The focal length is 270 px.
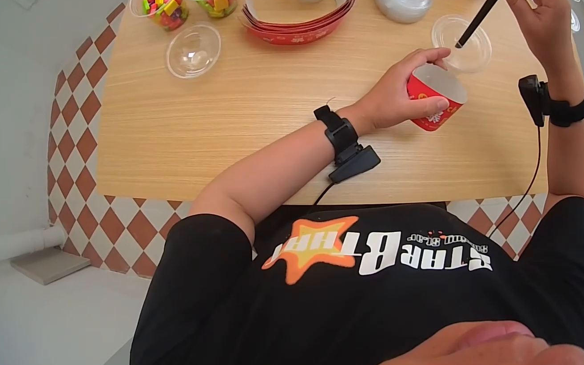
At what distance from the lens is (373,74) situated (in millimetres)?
393

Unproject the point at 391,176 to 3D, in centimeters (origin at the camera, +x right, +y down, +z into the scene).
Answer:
(14.6, -0.7, 38.5)

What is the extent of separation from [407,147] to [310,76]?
18.8 cm

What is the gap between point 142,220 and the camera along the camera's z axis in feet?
3.94

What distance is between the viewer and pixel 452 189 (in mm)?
401

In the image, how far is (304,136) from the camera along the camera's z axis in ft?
1.10

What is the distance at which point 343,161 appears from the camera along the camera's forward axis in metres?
0.36

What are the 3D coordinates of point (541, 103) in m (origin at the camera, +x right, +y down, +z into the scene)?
(0.303, -0.092, 0.219)

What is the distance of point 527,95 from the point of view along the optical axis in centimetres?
24.0

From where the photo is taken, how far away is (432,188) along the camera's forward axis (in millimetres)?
393

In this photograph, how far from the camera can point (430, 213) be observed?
0.28 m

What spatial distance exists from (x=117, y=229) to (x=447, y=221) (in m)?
1.43

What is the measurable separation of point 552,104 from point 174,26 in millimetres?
577

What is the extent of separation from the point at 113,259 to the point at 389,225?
58.78 inches

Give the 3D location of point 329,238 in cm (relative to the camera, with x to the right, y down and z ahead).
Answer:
(3.5, 5.5, 26.0)

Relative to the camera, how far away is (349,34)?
38.7 cm

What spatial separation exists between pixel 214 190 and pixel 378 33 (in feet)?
1.14
